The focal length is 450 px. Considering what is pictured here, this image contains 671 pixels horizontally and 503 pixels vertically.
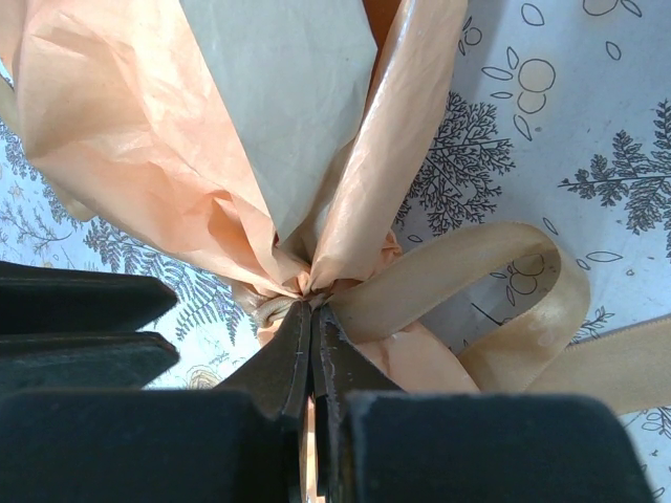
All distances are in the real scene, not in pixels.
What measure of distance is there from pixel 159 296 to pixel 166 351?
0.02m

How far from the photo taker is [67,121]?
0.464 feet

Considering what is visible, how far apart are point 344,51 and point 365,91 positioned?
0.035 ft

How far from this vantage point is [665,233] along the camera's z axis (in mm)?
135

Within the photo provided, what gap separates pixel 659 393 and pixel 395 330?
8.3 cm

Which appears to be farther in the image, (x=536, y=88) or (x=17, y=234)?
(x=17, y=234)

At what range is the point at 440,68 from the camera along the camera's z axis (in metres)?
0.12

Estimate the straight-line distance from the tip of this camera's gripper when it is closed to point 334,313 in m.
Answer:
0.01

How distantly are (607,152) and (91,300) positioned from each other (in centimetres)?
16.3

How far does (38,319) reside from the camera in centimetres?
13.5

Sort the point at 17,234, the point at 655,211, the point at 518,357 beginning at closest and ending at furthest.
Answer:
the point at 655,211, the point at 518,357, the point at 17,234

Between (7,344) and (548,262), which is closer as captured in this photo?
(7,344)

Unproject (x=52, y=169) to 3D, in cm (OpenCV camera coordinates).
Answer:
(-9.8, -2.8, 15.1)

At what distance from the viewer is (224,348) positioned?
0.806ft

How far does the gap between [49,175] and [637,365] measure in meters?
0.20

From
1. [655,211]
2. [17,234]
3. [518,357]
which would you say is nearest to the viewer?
[655,211]

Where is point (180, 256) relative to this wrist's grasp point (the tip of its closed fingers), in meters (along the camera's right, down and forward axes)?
(-0.044, -0.018, 0.000)

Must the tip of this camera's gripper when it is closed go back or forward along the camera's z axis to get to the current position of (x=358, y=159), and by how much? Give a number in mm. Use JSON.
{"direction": "back", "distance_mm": 32}

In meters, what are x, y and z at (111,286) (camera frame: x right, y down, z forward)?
(-0.070, 0.011, 0.137)

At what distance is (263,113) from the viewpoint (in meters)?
0.11

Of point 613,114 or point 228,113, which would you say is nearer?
point 228,113

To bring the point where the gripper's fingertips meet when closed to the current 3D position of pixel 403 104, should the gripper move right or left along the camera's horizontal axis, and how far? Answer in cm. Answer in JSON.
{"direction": "right", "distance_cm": 2.4}

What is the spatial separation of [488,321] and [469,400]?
142mm

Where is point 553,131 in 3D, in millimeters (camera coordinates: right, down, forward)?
(68, -38, 145)

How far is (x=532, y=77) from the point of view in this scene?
145mm

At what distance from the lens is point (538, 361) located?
6.06 inches

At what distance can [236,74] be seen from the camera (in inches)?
4.02
